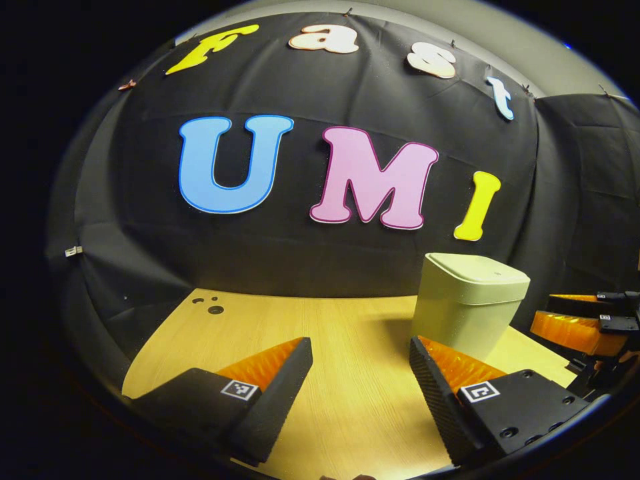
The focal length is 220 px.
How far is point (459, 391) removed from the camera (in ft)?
0.177

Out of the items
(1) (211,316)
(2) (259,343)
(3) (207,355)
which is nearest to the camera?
(3) (207,355)

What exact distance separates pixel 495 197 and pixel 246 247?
0.879 m

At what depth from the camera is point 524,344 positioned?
0.362m

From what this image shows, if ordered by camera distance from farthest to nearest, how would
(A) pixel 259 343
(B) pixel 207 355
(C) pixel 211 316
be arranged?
(C) pixel 211 316 → (A) pixel 259 343 → (B) pixel 207 355

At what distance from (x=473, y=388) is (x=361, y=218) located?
0.559 metres

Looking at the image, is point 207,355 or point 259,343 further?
point 259,343

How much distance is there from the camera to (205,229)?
0.572 m

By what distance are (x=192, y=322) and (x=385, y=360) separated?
21.75 inches

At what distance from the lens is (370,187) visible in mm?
557

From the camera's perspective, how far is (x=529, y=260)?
24.31 inches

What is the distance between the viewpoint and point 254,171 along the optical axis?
0.519 m

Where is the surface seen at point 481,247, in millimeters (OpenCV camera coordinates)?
(602, 26, 637)

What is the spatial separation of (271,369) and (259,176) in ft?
1.712

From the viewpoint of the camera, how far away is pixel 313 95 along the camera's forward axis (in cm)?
46.3

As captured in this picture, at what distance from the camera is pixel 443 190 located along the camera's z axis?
563 millimetres

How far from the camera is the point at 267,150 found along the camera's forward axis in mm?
504

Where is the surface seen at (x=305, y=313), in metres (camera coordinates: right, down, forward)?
(-0.055, 0.260, 0.643)

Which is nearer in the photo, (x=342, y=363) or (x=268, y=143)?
(x=342, y=363)

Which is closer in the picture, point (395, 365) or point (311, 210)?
point (395, 365)

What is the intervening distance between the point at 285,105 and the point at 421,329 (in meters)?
0.732

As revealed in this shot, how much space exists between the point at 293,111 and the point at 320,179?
0.236 metres

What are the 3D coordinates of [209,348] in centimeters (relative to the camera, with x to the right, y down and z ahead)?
(-29.6, 29.7, 42.2)
